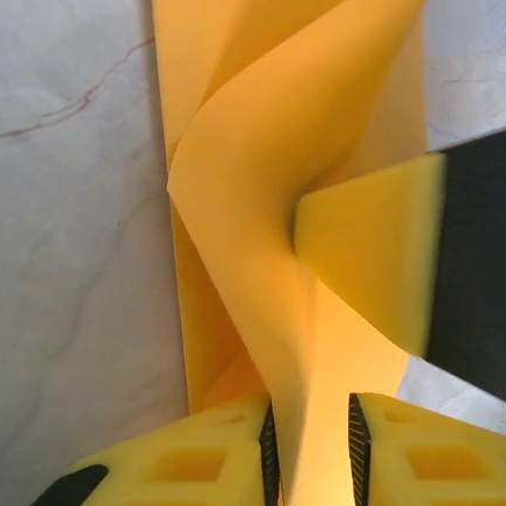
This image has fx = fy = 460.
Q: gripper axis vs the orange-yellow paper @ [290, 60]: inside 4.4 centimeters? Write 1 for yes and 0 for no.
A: 0
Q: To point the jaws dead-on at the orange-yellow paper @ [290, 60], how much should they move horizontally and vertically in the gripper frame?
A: 0.005 meters to the left, 0.065 meters up
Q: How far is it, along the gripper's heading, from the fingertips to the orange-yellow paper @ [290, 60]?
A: ~0.033 meters
